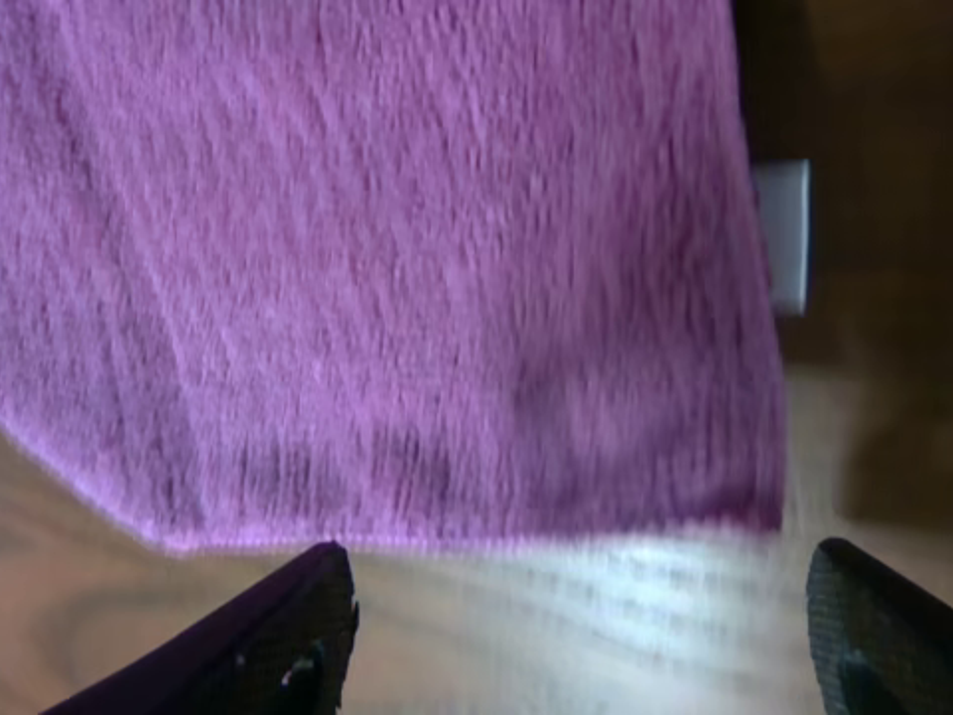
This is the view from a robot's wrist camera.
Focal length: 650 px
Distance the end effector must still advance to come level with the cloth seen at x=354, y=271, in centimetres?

4.5 centimetres

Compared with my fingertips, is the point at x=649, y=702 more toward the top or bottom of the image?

bottom

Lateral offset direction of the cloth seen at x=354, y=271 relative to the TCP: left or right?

left

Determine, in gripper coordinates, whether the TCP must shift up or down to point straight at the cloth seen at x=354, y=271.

up

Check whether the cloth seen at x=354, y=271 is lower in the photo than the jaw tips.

no

